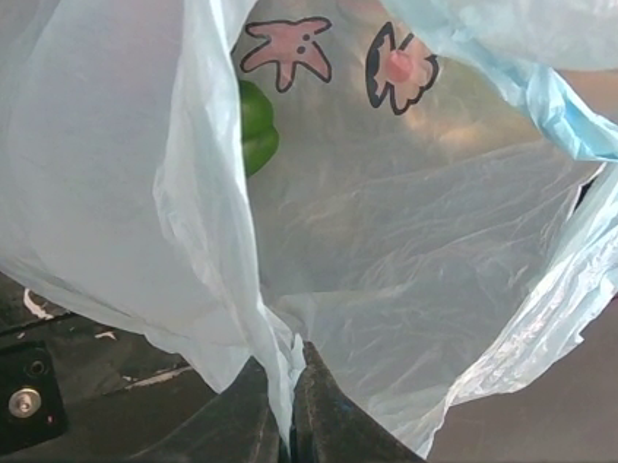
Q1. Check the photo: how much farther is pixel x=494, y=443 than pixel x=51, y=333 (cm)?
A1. approx. 28.2 centimetres

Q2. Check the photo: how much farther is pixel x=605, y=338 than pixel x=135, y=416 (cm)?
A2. approx. 29.4 centimetres

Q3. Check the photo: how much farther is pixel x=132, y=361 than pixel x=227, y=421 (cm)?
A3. approx. 34.7 centimetres

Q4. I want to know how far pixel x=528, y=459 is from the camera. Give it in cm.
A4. approx. 72.9 centimetres

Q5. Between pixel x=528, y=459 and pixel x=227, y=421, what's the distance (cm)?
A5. approx. 73.3 centimetres

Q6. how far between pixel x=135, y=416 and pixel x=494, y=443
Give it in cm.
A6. approx. 42.2 centimetres

